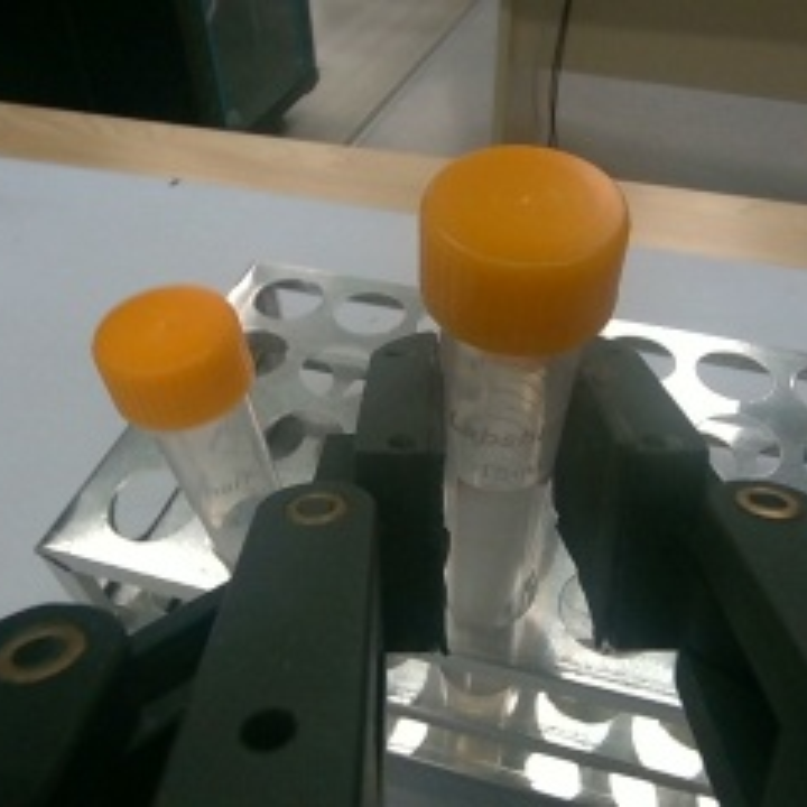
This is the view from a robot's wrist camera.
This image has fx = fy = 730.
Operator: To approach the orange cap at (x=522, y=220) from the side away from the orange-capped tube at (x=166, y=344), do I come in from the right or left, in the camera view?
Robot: Right
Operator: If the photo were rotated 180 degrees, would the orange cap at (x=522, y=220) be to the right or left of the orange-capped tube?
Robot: Left
